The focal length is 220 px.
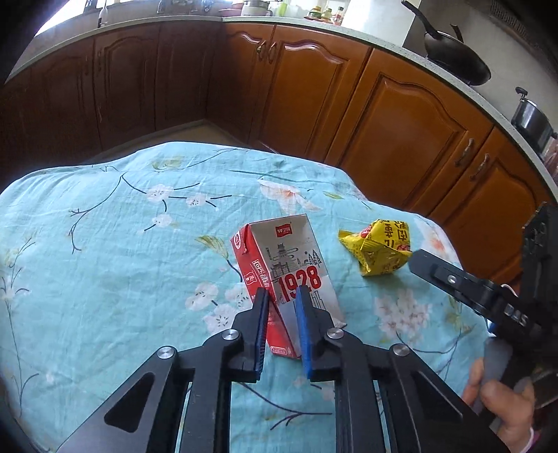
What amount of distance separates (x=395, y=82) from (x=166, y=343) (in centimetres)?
80.3

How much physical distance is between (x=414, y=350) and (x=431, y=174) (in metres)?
0.636

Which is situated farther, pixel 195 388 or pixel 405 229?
pixel 405 229

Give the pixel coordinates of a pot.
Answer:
(532,120)

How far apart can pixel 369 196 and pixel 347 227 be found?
62.8cm

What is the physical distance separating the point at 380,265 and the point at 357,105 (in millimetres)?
680

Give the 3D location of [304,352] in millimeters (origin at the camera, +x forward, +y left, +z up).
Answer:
(76, -9, -43)

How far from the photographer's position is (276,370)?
12.4cm

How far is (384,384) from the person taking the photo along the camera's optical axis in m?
0.061

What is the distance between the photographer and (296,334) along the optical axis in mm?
117

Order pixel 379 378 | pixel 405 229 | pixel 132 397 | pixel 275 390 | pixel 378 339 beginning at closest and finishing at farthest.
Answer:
pixel 132 397
pixel 379 378
pixel 275 390
pixel 378 339
pixel 405 229

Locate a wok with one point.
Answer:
(457,56)

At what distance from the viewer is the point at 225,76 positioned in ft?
3.006

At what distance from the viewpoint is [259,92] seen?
0.855 m

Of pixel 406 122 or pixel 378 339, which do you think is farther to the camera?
pixel 406 122

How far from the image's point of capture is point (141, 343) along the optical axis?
109 millimetres

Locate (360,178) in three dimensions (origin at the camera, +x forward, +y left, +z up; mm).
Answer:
(765, -293, 228)

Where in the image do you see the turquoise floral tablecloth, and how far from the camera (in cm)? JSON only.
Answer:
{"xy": [105, 244], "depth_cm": 13.8}

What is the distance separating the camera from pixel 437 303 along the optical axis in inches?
7.63

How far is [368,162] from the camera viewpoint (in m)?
0.714

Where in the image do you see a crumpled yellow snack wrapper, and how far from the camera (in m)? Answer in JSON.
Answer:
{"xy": [378, 247], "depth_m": 0.169}
